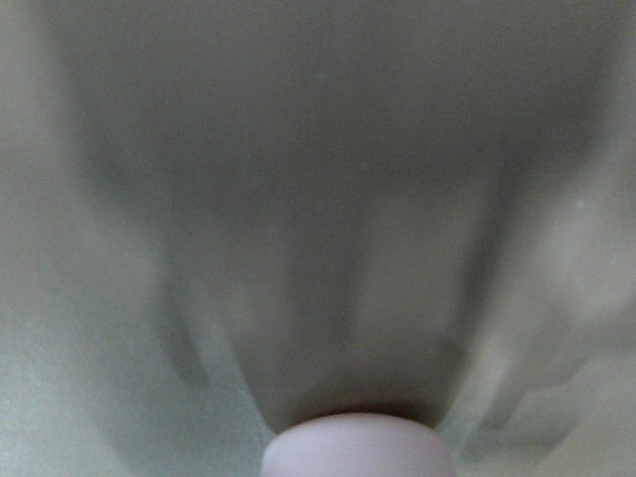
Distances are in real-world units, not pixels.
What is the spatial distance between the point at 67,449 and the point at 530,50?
0.175 m

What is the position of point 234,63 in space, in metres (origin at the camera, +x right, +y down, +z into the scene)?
(-0.012, -0.024, 0.062)

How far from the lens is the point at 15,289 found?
95 millimetres

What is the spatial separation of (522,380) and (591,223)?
0.058 metres

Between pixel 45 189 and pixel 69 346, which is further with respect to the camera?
pixel 69 346

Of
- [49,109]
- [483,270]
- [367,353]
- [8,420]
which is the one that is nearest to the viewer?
[49,109]

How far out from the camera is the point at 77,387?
0.405ft

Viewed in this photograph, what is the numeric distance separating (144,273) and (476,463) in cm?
14.2

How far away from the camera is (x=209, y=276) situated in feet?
0.304

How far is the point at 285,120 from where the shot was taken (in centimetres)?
6.9

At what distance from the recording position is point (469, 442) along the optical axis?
15.5 cm

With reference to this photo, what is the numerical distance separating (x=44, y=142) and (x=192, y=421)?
0.099m

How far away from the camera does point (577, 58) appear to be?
0.206 ft

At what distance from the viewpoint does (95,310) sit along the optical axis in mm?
100

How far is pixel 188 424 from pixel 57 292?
0.066 m

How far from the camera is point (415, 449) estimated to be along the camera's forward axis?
0.404 ft

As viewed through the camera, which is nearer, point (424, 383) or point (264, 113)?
point (264, 113)

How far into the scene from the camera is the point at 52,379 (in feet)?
0.394

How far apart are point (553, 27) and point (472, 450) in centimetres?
14.5

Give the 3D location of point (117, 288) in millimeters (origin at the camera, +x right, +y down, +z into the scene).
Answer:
(-42, 11, 95)

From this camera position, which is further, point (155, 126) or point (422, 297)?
point (422, 297)

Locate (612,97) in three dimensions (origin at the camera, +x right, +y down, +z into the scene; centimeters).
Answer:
(4.3, -2.0, 6.7)

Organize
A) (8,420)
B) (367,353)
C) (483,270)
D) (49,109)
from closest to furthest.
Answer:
1. (49,109)
2. (483,270)
3. (367,353)
4. (8,420)
